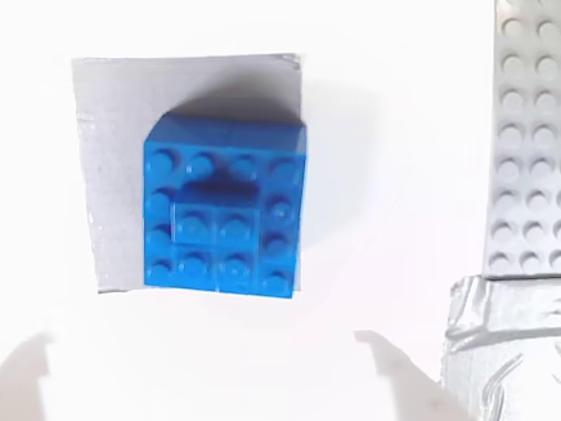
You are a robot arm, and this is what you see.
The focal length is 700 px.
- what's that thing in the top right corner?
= a grey studded baseplate
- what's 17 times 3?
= 17 times 3 is 51.
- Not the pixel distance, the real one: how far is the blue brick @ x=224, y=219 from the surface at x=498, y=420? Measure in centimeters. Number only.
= 10.3
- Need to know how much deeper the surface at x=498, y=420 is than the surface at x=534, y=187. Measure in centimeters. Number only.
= 2.9
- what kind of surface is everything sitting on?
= it's all on a plain, bright white surface.
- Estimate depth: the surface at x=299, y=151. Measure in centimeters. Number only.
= 13.7
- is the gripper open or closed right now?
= it looks open, with its two blurry fingertips wide apart at the bottom of the view.
